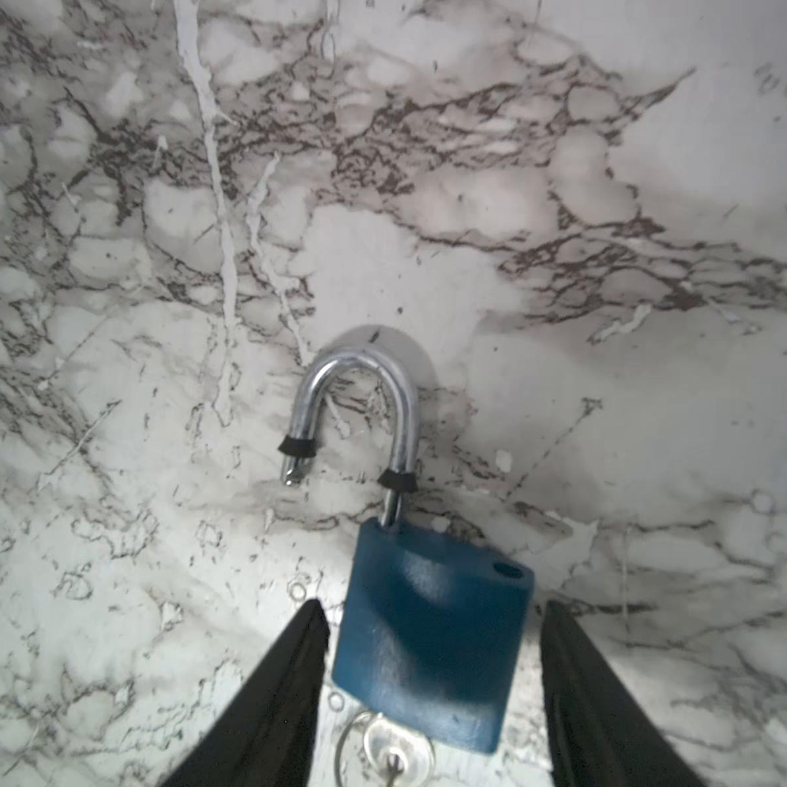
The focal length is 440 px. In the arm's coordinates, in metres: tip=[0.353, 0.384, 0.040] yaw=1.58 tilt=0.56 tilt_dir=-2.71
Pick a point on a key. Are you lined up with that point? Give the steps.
Key: at (394, 745)
Where the gripper would land: (440, 612)
Gap right in the image ≈ -0.017 m
Gap up in the image ≈ -0.045 m
Image right, in the arm's axes = (cos(yaw), sin(yaw)) = (cos(1.58), sin(1.58)) = (-0.009, 1.000)
Image up, in the arm's axes = (-sin(yaw), cos(yaw)) = (-1.000, -0.009)
Move = gap right × image right + gap up × image up = -0.017 × (-0.009, 1.000) + (-0.045) × (-1.000, -0.009) = (0.045, -0.017) m
Target = tip + move = (0.353, 0.384) + (0.045, -0.017) = (0.398, 0.367) m
Distance to move = √(0.045² + (-0.017)²) = 0.048 m
Lined up (within 0.02 m)? 0.048 ≥ 0.02, so no
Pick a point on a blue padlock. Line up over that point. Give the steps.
Blue padlock: at (432, 648)
Where the gripper would land: (440, 612)
Gap right in the image ≈ -0.002 m
Gap up in the image ≈ -0.008 m
Image right, in the arm's axes = (cos(yaw), sin(yaw)) = (cos(1.58), sin(1.58)) = (-0.009, 1.000)
Image up, in the arm's axes = (-sin(yaw), cos(yaw)) = (-1.000, -0.009)
Move = gap right × image right + gap up × image up = -0.002 × (-0.009, 1.000) + (-0.008) × (-1.000, -0.009) = (0.008, -0.002) m
Target = tip + move = (0.353, 0.384) + (0.008, -0.002) = (0.361, 0.382) m
Distance to move = √(0.008² + (-0.002)²) = 0.008 m
Lined up before the move (within 0.02 m)? 0.008 < 0.02, so yes
